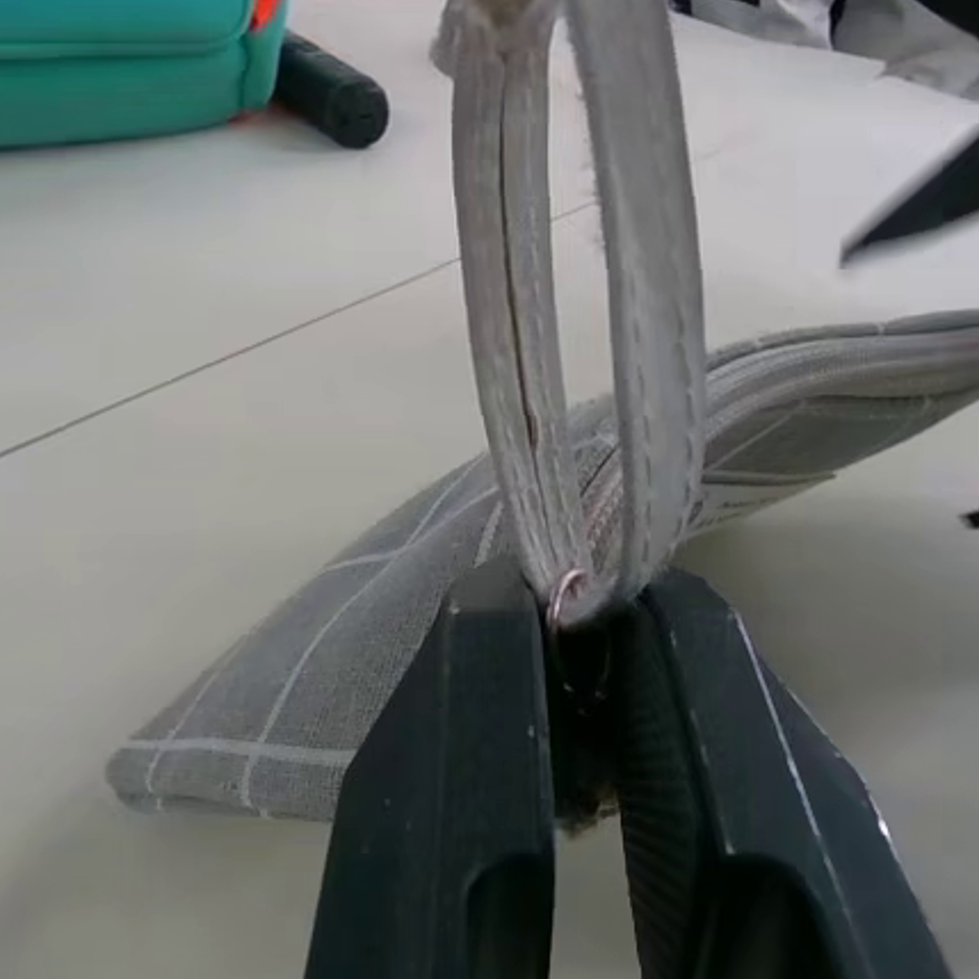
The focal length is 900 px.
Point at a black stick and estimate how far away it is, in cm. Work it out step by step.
Pixel: (334, 94)
Edge pixels: (310, 125), (347, 65)
Size in pixels = √((347 − 310)² + (125 − 65)²) = 70 px
Actual size ≈ 3.5 cm
Distance from the camera = focal length × actual size ÷ size in pixels = 900 × 3.5 ÷ 70 = 45.0 cm
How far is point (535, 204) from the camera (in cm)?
9.2
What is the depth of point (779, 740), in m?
0.064
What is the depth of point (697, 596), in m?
0.075
